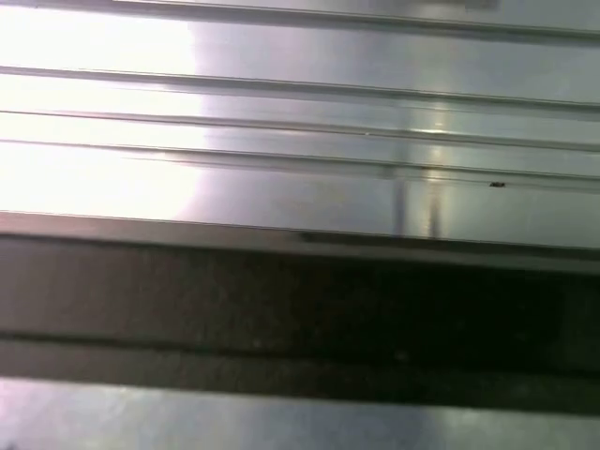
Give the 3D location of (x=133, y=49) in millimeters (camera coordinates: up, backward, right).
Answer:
(99, -204, -91)

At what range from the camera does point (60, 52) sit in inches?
8.05

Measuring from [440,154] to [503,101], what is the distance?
0.151ft

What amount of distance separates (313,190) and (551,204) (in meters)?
0.135

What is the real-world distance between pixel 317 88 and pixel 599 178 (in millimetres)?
169

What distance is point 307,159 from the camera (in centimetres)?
21.0

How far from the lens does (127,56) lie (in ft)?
0.670

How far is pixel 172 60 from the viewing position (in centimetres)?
20.5

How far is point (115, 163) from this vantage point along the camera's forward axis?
0.208 m

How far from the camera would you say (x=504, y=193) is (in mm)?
209

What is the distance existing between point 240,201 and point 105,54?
110mm

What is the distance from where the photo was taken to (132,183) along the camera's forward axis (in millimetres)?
208

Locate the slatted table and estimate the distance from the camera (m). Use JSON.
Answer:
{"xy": [300, 122], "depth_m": 0.208}

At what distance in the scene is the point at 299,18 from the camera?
0.663ft

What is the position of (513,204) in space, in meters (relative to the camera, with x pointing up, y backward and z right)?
(0.014, -0.209, 0.122)
